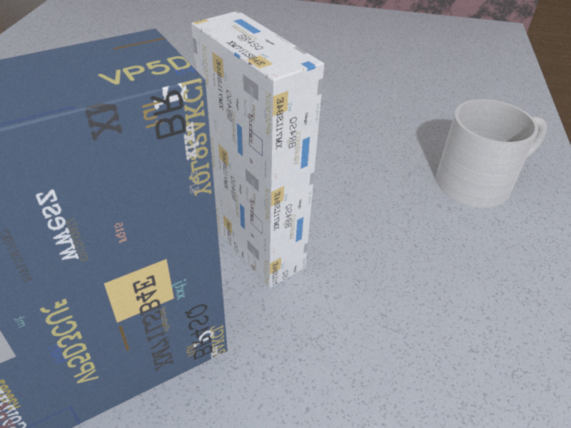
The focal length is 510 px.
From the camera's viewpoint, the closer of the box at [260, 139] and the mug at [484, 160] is the box.
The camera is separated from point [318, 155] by 557 mm.
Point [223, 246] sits 454 mm from the camera.
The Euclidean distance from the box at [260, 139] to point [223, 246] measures 151 mm.
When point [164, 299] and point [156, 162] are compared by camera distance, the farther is point [164, 299].
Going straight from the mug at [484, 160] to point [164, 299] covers 318 mm.
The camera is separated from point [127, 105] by 213 mm.
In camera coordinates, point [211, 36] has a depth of 330 mm.
